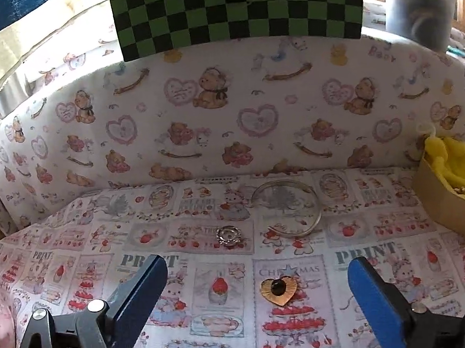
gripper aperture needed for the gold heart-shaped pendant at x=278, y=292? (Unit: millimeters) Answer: 24
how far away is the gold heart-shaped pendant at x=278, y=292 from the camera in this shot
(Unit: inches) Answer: 5.8
